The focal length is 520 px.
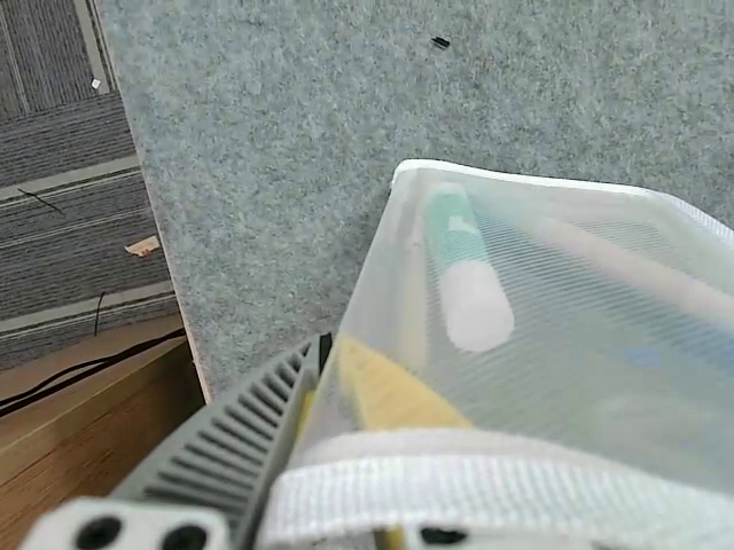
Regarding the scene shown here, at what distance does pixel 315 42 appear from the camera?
0.808 feet

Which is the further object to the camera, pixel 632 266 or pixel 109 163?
pixel 109 163

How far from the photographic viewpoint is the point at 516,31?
0.806 feet

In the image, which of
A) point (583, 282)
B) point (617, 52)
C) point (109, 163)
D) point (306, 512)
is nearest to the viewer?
point (306, 512)

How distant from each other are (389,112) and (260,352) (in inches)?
5.14

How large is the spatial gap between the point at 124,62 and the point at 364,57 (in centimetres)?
11.3

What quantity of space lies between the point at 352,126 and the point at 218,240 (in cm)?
8.4

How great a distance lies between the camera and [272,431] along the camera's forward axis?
0.080 m

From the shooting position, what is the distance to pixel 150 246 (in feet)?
3.585

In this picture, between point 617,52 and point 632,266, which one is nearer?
point 632,266

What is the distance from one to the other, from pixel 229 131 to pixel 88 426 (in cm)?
20.3

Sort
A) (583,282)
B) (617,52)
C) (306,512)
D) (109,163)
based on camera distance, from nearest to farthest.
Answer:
(306,512)
(583,282)
(617,52)
(109,163)

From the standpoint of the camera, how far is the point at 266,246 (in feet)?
0.828

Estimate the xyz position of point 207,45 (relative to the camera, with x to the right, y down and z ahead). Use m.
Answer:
(-0.069, -0.105, 0.246)

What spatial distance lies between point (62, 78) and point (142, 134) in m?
0.997

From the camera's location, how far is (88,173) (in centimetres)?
108.2

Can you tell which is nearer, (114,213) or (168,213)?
(168,213)

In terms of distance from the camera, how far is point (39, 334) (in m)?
1.110

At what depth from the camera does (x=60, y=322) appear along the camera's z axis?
3.640 feet

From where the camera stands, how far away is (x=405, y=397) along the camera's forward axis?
0.087 meters

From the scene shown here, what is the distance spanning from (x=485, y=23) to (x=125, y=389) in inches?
13.06

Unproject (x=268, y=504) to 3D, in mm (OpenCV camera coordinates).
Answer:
(-11, 31, 68)

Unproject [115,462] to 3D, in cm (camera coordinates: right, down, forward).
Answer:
(-15.3, 12.4, 33.6)
